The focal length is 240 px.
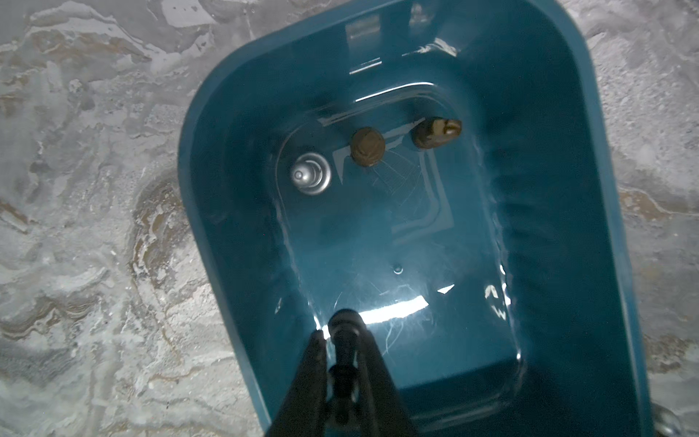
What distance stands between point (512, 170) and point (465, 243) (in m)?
0.049

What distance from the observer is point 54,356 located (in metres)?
0.186

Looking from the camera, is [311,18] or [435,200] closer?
[311,18]

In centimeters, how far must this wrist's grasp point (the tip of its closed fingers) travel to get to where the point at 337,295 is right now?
7.2

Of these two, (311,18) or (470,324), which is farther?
(470,324)

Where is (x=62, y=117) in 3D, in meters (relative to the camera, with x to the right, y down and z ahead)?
(-0.190, -0.056, 0.164)

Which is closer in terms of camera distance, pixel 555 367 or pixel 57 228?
pixel 555 367

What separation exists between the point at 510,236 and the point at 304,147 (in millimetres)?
140

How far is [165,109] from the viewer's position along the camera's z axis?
0.527ft

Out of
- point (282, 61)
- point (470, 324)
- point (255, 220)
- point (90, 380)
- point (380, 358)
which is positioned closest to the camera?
point (380, 358)

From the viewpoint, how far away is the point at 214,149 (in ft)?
0.357

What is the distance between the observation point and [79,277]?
6.99 inches

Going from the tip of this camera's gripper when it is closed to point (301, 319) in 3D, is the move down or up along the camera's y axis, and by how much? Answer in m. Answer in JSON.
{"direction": "down", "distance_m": 0.020}

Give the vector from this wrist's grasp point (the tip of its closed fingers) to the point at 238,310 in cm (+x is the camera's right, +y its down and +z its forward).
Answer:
(-4.7, -0.8, 1.3)

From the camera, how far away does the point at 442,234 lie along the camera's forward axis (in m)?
0.159

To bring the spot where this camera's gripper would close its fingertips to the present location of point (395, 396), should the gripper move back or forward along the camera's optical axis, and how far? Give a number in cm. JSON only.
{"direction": "back", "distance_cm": 3.1}

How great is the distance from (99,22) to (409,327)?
27.6 cm

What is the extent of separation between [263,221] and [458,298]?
0.136 metres

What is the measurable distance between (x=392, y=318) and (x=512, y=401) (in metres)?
0.096

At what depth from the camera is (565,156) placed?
103 millimetres

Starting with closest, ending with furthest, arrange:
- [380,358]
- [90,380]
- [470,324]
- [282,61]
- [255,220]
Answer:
1. [380,358]
2. [282,61]
3. [255,220]
4. [470,324]
5. [90,380]

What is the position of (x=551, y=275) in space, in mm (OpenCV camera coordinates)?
(110, 34, 130)

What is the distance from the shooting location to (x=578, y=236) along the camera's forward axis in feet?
0.356

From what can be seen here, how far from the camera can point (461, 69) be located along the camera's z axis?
5.25 inches

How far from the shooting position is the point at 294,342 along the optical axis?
149 millimetres

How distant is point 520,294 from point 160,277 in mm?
247

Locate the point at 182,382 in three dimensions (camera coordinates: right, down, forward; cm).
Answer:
(-12.2, 12.4, 18.5)
